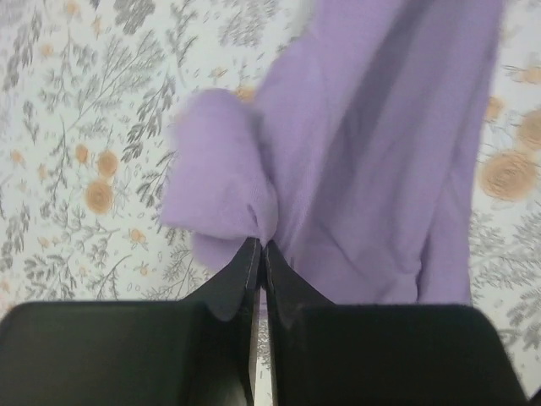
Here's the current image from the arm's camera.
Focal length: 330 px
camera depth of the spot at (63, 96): 390 mm
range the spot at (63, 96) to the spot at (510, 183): 470 mm
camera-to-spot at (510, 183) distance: 266 mm
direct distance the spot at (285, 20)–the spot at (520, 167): 239 mm
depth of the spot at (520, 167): 264 mm
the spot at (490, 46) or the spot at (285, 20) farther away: the spot at (285, 20)
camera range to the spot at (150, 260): 373 mm
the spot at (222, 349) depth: 48 mm
